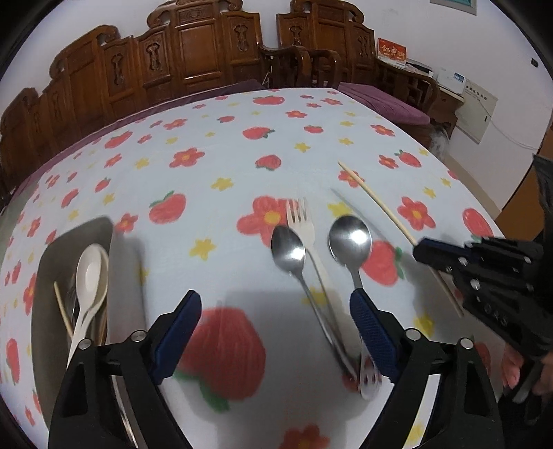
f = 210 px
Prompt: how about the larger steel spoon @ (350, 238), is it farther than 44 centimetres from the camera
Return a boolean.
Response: False

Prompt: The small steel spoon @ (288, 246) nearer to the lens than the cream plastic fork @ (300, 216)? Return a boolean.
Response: True

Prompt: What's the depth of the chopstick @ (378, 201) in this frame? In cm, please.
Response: 19

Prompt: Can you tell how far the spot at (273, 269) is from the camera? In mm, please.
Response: 182

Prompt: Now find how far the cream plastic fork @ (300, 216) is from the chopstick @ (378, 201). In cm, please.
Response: 8

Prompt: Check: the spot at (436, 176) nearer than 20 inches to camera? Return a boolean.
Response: True

